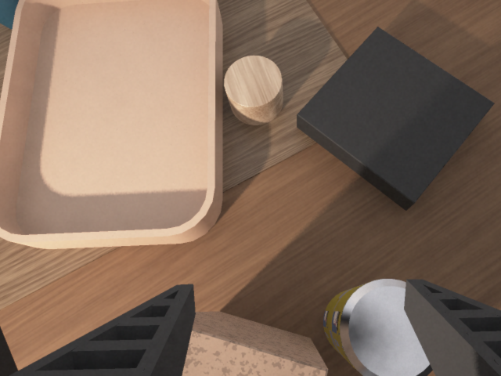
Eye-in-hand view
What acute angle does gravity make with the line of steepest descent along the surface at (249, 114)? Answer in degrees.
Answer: 0
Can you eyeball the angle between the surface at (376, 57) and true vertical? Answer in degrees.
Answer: 90
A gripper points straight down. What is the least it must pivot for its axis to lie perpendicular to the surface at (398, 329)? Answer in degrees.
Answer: 0
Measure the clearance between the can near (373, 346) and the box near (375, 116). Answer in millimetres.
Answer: 78
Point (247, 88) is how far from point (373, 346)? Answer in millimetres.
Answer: 236
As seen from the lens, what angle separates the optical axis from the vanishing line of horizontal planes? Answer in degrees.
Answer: 73
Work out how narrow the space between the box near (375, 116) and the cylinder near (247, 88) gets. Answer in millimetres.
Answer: 22
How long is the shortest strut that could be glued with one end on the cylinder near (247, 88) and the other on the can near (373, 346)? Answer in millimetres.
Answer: 167
